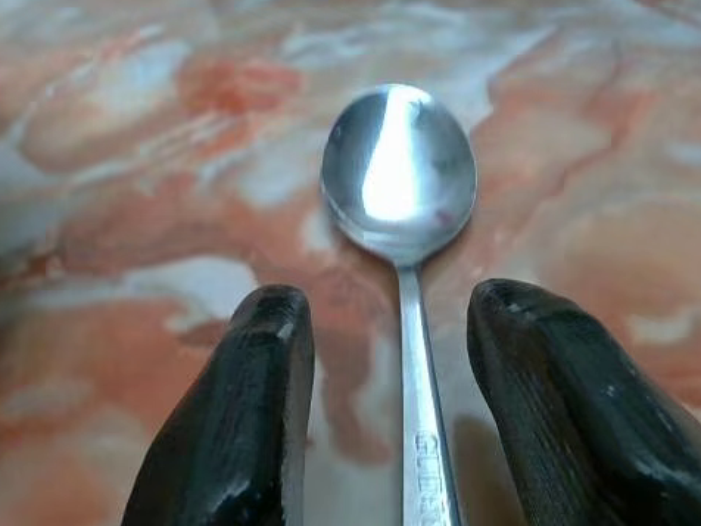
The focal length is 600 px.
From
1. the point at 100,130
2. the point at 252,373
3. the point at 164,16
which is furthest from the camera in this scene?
the point at 164,16

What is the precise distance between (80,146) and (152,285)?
3.24 inches

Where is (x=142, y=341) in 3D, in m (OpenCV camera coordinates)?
(-0.049, 0.018, 0.139)

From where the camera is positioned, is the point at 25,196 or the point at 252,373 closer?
the point at 252,373

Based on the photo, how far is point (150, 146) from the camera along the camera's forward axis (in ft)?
0.660

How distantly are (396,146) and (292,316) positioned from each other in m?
0.081

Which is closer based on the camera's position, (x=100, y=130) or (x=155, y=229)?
(x=155, y=229)

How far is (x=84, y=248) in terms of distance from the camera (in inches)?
6.47

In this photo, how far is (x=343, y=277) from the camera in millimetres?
148

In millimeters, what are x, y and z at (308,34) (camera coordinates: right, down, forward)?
(-18, -99, 258)

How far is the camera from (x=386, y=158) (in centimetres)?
16.3

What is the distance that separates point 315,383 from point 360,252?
4.0cm

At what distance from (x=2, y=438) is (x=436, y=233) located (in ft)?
0.351

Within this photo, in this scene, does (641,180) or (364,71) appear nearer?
(641,180)

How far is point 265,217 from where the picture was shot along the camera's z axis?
16.8 centimetres

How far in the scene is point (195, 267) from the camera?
15.5 centimetres

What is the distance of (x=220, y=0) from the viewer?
29.9 centimetres

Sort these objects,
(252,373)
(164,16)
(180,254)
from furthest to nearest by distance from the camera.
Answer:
(164,16) > (180,254) > (252,373)

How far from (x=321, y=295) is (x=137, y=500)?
87 millimetres

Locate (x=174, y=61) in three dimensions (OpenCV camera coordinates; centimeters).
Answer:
(-7.4, -8.5, 25.0)

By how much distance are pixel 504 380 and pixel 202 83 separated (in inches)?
7.21

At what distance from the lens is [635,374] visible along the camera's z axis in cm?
6.8

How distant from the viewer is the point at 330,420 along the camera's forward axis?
0.120 m
